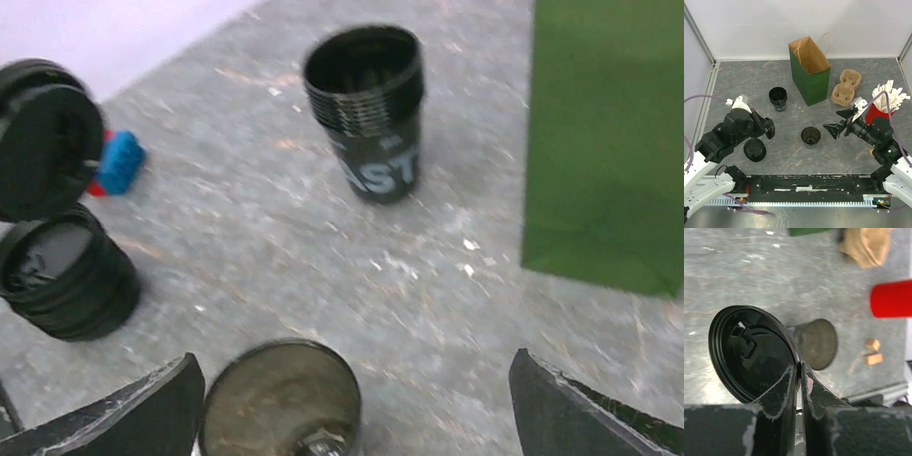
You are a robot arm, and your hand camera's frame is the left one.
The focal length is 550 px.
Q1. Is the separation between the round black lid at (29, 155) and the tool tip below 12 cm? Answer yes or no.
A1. no

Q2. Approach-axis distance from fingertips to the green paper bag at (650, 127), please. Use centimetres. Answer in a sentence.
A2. Along the tool axis, the green paper bag at (650, 127) sits beyond the tool tip by 16.4 cm.

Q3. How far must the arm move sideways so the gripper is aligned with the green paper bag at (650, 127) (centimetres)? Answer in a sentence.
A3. The left-right offset of the green paper bag at (650, 127) with respect to the end effector is 14.9 cm right.

